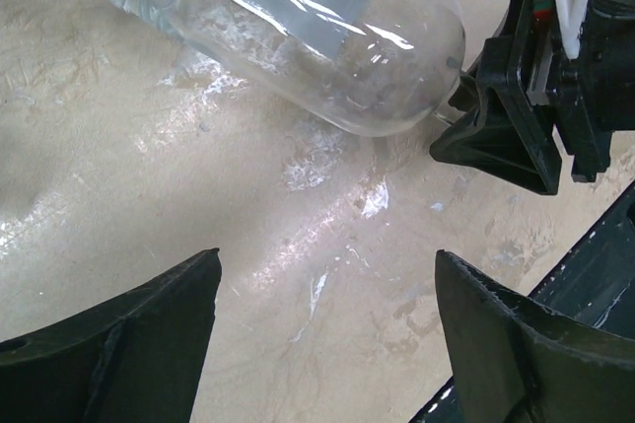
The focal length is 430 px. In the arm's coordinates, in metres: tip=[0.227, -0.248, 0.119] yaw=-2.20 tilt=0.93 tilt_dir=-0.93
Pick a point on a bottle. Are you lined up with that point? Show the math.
Bottle: pixel (332, 23)
Where the gripper would land, going straight down: (265, 235)
Offset right in the picture ~ 0.013 m
Offset up in the picture ~ 0.097 m
Picture right, in the arm's axes = (cos(yaw), sin(yaw)) = (cos(-2.20), sin(-2.20)) = (-0.589, -0.808)
Picture up, in the arm's axes = (-sin(yaw), cos(yaw)) = (0.808, -0.589)
Move = offset right * picture right + offset up * picture up = 0.013 * (-0.589, -0.808) + 0.097 * (0.808, -0.589) = (0.071, -0.068) m
Goal = tip + move = (0.227, -0.248) + (0.071, -0.068) = (0.298, -0.316) m
Distance to move = sqrt(0.071**2 + (-0.068)**2) = 0.098 m
Lined up (within 0.02 m)? 0.098 >= 0.02, so no
